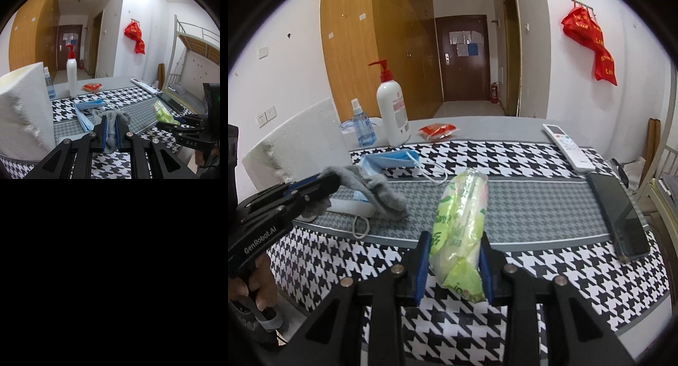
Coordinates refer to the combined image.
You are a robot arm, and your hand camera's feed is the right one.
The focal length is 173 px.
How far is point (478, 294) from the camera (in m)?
0.090
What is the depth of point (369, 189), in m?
0.158
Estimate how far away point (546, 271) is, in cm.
14.0
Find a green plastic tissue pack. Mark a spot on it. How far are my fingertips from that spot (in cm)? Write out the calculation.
Where the fingertips would meet: pixel (454, 239), depth: about 12.9 cm
Green plastic tissue pack: pixel (461, 208), depth: about 11.2 cm
Forward = object depth - fingertip depth = 11.2 - 12.9 = -1.7 cm
Right of the fingertips: about 0.4 cm
Down from the fingertips: about -2.6 cm
Straight-line distance = sqrt(forward^2 + right^2 + down^2) = sqrt((-1.7)^2 + 0.4^2 + (-2.6)^2) = 3.1 cm
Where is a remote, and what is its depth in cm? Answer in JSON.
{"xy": [565, 146], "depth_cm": 27.5}
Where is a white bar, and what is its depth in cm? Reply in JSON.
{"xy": [351, 206], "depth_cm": 21.9}
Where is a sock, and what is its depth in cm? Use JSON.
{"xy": [386, 193], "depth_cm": 16.7}
